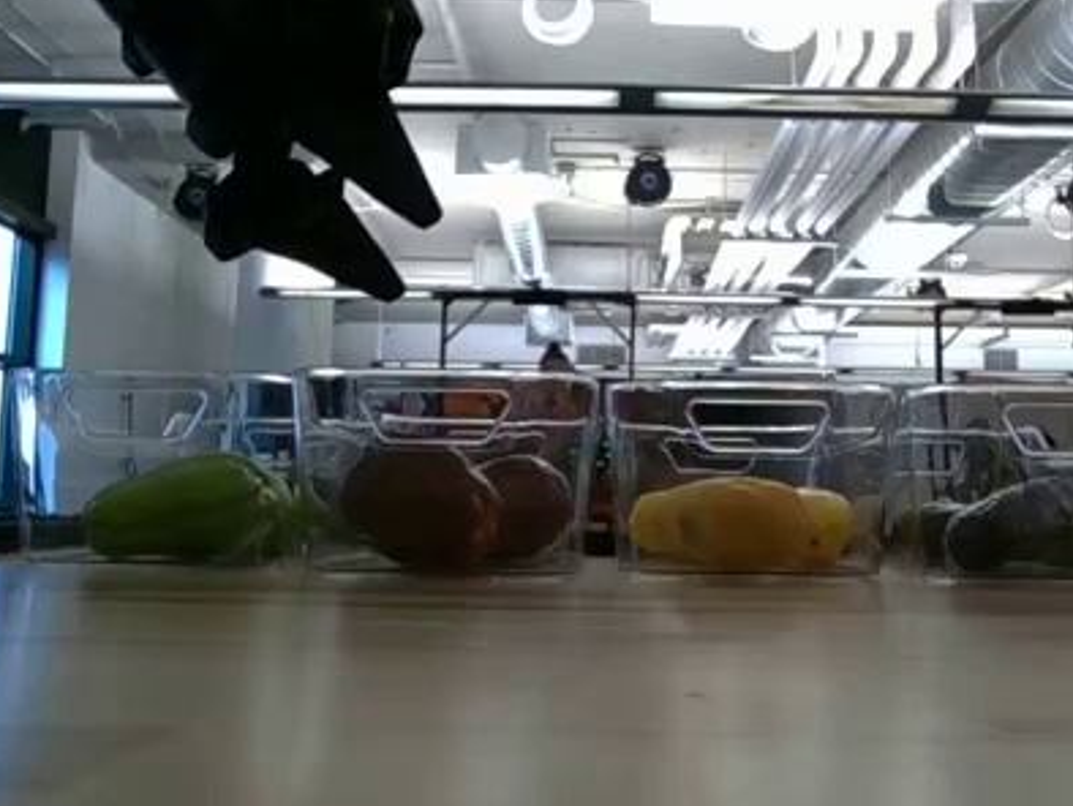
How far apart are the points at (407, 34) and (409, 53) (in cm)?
1.2
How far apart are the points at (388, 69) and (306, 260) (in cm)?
10.2
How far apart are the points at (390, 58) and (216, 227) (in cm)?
11.1
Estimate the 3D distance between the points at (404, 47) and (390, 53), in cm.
0.7
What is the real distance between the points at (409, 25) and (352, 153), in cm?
10.4
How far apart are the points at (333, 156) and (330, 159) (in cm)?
0.2
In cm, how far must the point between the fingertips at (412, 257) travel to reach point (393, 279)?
2.7
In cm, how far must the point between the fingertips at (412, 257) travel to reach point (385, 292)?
2.7
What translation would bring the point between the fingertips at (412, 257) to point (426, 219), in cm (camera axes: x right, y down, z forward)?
1.1, -0.9, -2.7
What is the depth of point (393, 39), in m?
0.399
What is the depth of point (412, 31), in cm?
39.9
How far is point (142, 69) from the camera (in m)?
0.371
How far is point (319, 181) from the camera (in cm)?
40.2
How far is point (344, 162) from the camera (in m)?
0.329
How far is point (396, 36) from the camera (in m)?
0.398
